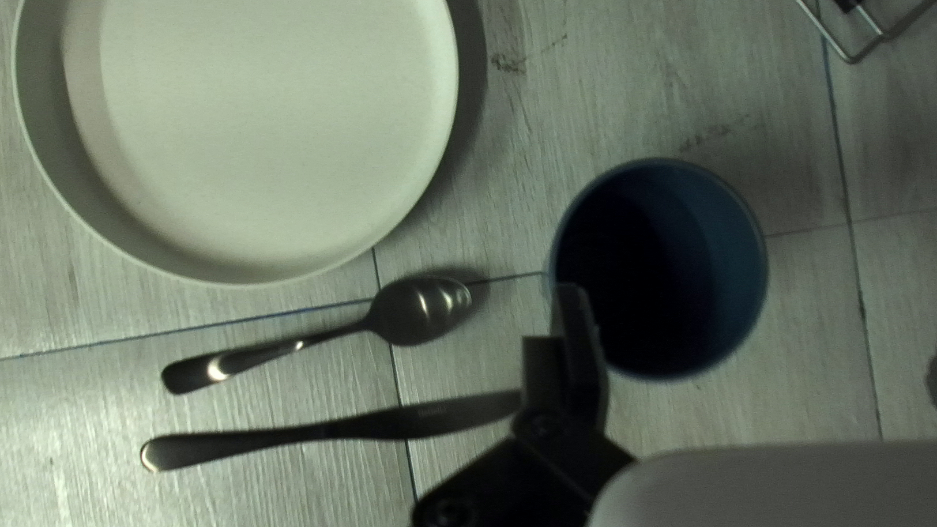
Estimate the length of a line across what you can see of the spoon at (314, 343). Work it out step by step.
Physical size ≈ 19.4 cm
Edges: (170, 392), (469, 292)
Apparent size = √((469 - 170)² + (392 - 292)²) = 315 px
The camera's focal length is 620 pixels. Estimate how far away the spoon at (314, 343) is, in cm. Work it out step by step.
Depth = focal length × physical size / apparent size = 620 × 19.4 / 315 = 38.2 cm
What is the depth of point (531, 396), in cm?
12.2
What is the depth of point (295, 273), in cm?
36.6
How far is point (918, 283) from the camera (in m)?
0.408
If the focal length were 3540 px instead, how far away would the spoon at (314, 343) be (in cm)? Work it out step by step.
Depth = focal length × physical size / apparent size = 3540 × 19.4 / 315 = 218.0 cm
